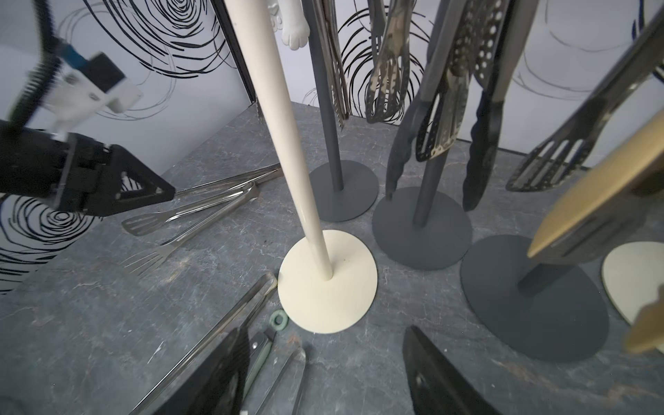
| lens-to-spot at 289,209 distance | 41.5 cm |
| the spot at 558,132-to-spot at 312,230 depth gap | 7.3 cm |
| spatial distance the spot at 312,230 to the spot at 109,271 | 39.8 cm |
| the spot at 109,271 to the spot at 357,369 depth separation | 13.8 cm |
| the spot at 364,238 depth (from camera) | 35.5 cm |
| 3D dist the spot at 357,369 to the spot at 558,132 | 26.9 cm |
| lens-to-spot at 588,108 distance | 14.6 cm |
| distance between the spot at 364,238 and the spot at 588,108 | 25.6 cm |
